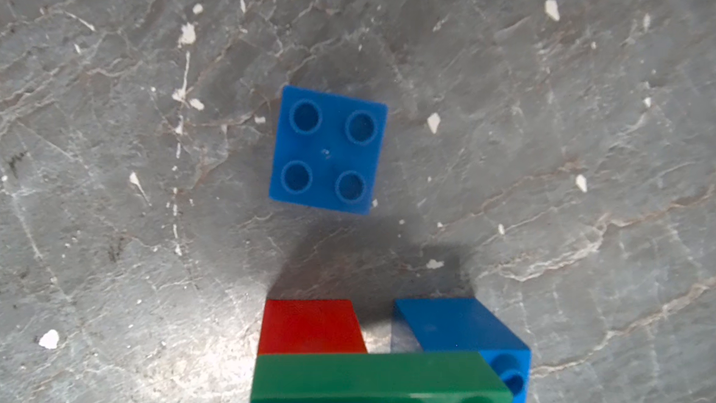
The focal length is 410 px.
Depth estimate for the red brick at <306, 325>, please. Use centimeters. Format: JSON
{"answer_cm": 13.0}
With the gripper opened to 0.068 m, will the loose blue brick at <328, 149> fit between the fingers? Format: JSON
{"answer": true}
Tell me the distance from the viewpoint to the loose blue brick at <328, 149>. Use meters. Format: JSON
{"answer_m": 0.122}
